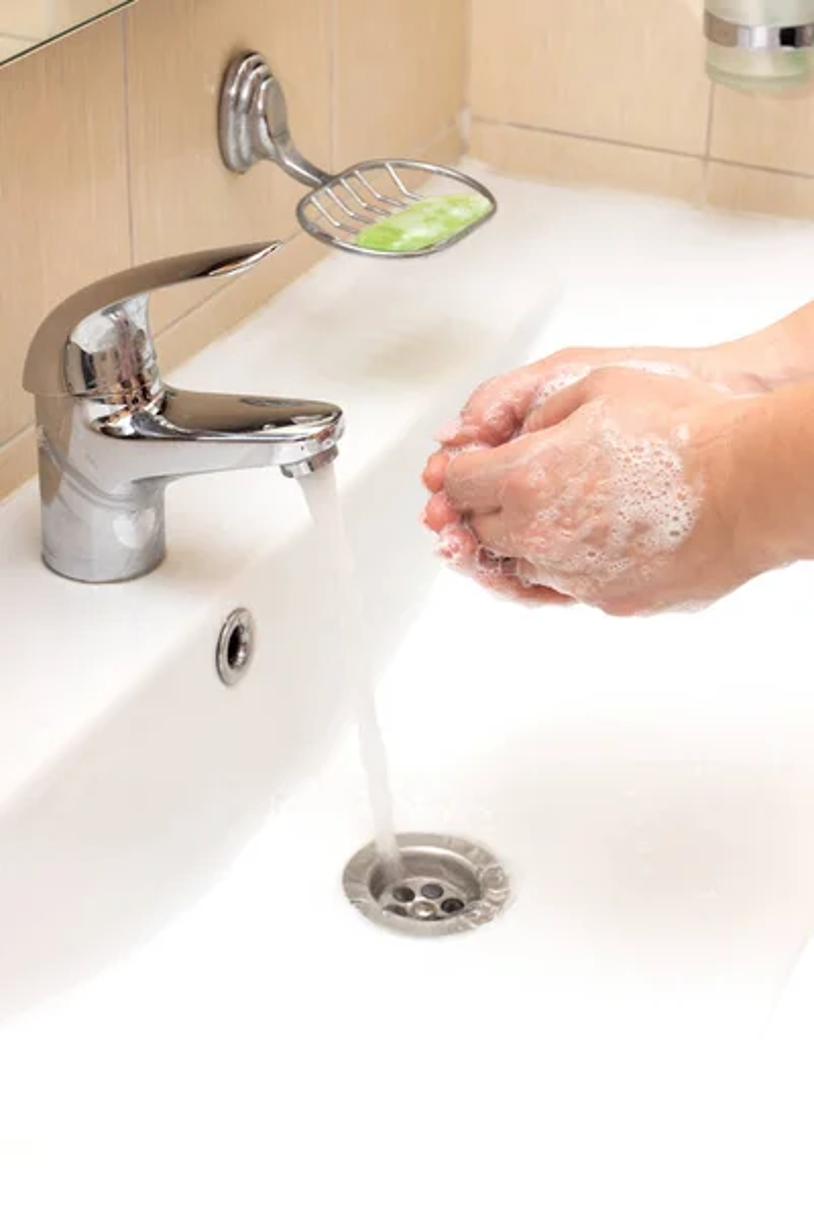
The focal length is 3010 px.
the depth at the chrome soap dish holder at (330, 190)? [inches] 56.9 inches
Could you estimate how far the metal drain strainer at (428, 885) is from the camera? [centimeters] 128.8 centimeters
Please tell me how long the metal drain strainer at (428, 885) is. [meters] 0.069 meters
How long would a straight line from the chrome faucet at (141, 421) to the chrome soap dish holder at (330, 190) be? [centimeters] 27.1 centimeters
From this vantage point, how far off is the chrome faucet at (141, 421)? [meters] 1.216 meters
